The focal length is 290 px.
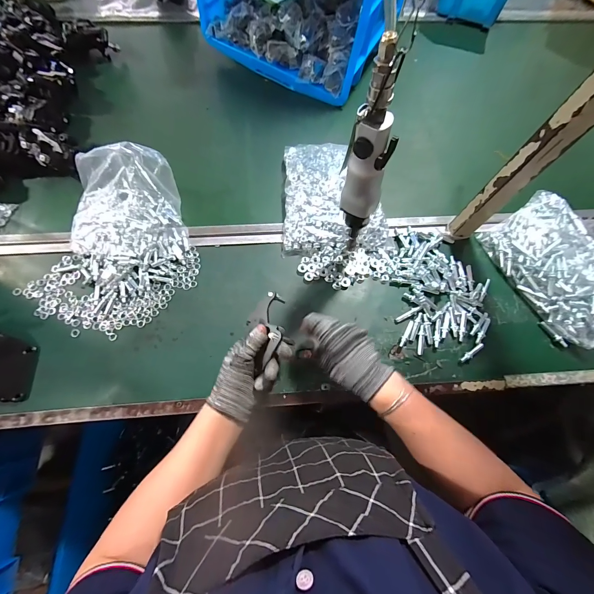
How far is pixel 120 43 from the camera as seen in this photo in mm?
719

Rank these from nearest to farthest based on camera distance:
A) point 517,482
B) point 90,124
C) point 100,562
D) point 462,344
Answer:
point 100,562
point 517,482
point 462,344
point 90,124

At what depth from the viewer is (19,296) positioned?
1.591ft

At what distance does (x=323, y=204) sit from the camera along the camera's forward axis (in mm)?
524

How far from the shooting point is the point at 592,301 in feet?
1.548

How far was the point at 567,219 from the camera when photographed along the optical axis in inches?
21.09

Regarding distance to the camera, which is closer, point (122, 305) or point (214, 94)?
point (122, 305)

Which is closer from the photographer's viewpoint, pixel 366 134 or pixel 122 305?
pixel 366 134

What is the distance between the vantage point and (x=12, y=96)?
1.847ft

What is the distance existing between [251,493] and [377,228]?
1.463 ft

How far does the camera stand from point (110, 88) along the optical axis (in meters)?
0.662

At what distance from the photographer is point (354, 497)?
24.6 centimetres

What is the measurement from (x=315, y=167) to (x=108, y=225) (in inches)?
15.51

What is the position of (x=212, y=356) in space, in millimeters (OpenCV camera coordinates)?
(-141, 98, 478)

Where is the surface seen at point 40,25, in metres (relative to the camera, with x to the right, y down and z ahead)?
(-0.589, -0.624, 0.660)

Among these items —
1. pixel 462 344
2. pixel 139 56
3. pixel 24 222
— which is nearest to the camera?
pixel 462 344

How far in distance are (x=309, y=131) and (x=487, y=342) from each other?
0.556m

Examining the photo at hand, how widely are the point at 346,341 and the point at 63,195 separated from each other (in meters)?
0.609

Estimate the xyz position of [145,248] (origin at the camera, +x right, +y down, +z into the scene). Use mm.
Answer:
(-266, -86, 506)

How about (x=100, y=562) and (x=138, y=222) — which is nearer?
(x=100, y=562)

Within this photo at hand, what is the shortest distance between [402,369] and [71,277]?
586 millimetres

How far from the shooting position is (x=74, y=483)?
0.786 m

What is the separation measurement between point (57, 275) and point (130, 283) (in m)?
0.130
